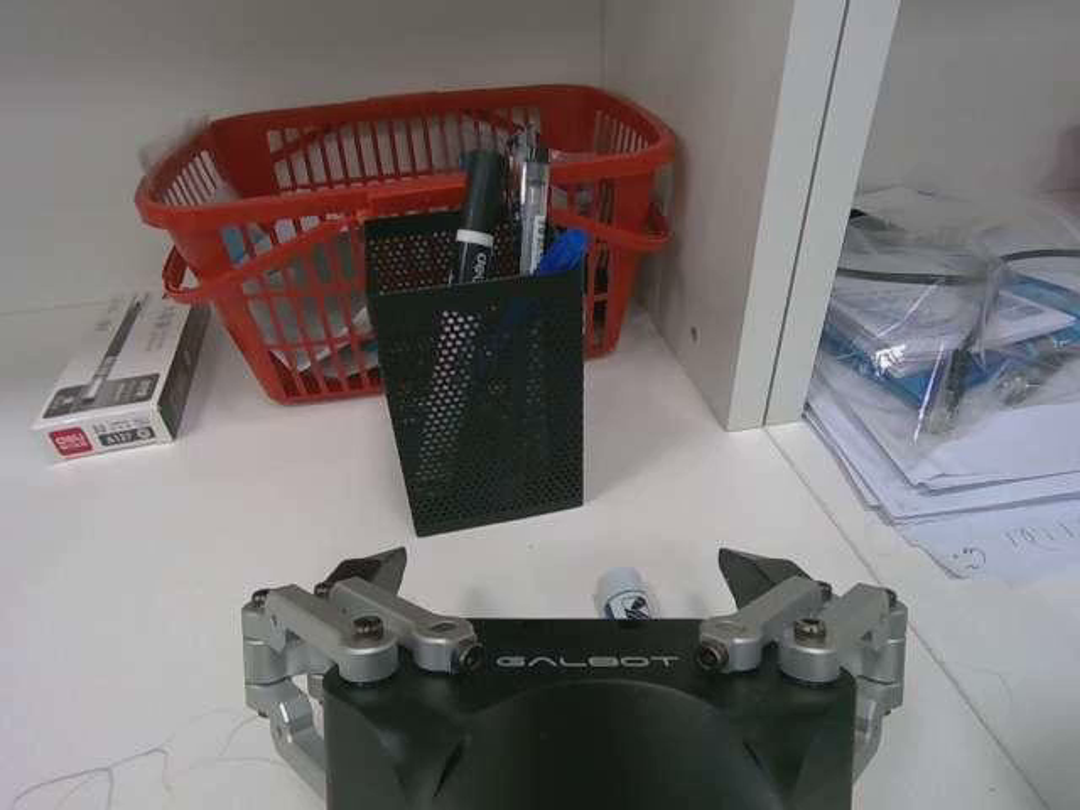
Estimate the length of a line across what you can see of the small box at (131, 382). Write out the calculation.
Physical span: about 6.8 cm
Edge pixels: (71, 361), (186, 402)
Span in pixels = sqrt((186 - 71)^2 + (402 - 361)^2) = 122 px
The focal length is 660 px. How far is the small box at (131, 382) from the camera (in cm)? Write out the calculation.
Distance = focal length * physical span / span in pixels = 660 * 6.8 / 122 = 36.8 cm
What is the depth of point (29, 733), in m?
0.21
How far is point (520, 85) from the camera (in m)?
0.43
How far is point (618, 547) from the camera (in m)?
0.26
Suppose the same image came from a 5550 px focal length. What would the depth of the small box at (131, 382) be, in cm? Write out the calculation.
Distance = focal length * physical span / span in pixels = 5550 * 6.8 / 122 = 309.3 cm
